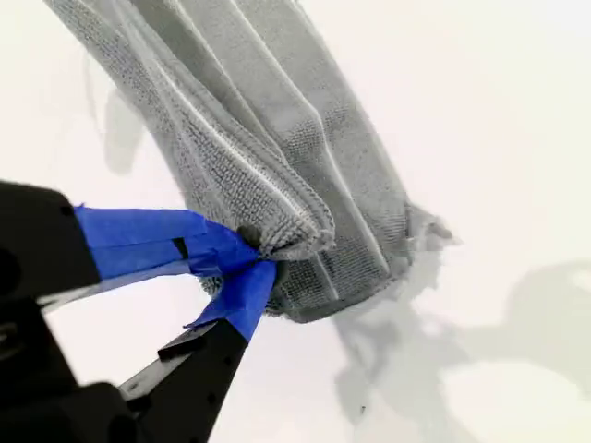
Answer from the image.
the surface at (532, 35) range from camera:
17.2 cm
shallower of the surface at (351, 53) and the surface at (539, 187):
the surface at (539, 187)
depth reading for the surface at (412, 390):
22.1 cm
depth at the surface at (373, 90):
21.2 cm
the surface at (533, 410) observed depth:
19.3 cm
